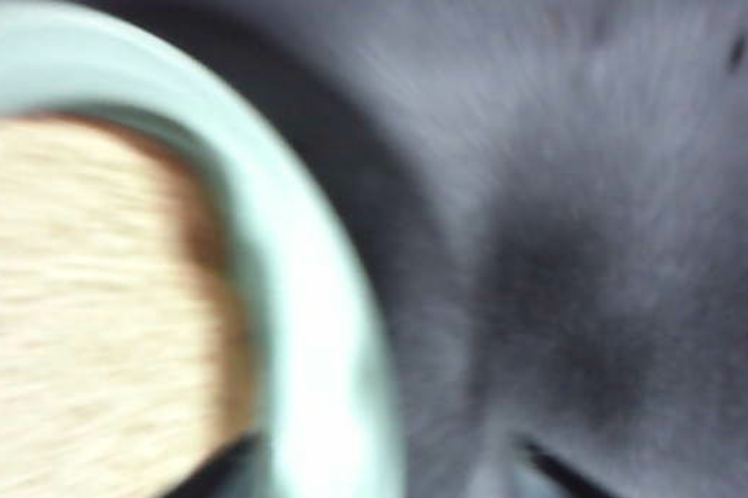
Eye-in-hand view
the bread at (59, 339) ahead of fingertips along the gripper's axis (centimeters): 4.6
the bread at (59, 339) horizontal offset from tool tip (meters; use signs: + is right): -0.087
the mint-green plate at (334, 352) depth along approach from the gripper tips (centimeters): 3.4
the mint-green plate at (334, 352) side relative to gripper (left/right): left
